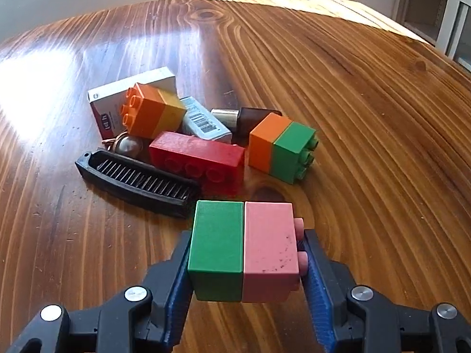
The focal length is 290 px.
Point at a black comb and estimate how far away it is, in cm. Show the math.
Pixel: (137, 182)
Edges: (128, 203), (143, 162)
Apparent span = sqrt((143 - 128)**2 + (203 - 162)**2) = 44 px
Actual span ~ 3.1 cm
Distance from the camera = focal length * actual span / apparent span = 290 * 3.1 / 44 = 20.4 cm
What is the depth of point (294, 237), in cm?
10.4
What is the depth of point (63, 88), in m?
0.315
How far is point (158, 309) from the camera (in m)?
0.073
